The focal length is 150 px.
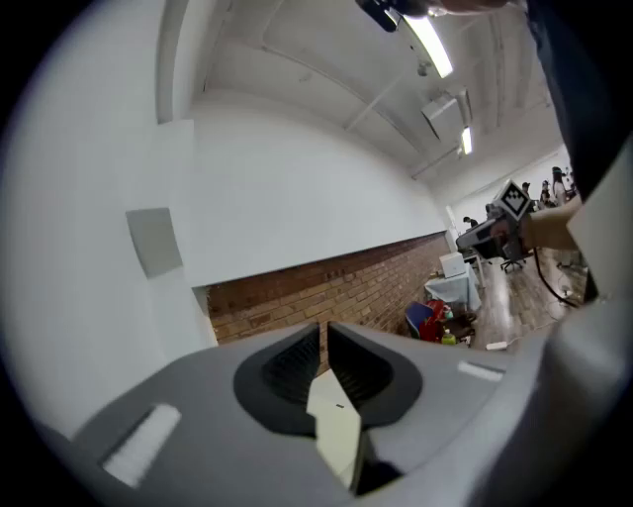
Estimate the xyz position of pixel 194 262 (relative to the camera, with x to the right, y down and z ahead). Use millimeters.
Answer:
(-477, 42, 475)

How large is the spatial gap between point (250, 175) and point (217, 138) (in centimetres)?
36.0

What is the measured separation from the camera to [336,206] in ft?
3.317

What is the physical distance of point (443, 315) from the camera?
102.7cm

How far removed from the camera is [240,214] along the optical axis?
0.633 m

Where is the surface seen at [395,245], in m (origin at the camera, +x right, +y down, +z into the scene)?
(0.900, -0.081, 1.618)

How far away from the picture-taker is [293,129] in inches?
40.97

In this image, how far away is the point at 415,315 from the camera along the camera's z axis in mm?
1143

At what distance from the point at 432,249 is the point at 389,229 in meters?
1.938

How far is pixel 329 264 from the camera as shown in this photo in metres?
1.026

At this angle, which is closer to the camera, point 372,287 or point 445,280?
point 372,287

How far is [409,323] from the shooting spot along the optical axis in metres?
1.055

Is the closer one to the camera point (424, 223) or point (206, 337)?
point (206, 337)

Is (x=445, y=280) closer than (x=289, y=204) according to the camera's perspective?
No

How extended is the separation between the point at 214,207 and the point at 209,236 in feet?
0.459

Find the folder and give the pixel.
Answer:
(336, 435)

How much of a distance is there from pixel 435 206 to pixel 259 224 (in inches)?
182.89

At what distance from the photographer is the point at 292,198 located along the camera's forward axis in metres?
0.820
